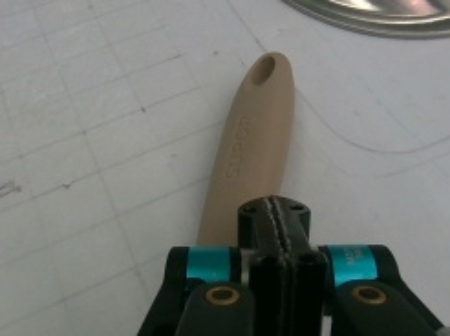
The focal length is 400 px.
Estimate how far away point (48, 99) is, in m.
0.155
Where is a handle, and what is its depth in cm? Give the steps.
Position in the image: (249, 168)
Endpoints: (220, 144), (286, 160)
Span in pixels = sqrt((286 - 220)^2 + (160 - 144)^2) = 68 px
Actual span ≈ 1.9 cm
Depth = focal length * actual span / span in pixels = 400 * 1.9 / 68 = 11.2 cm
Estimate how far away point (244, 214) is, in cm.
9.2
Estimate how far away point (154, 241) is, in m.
0.128
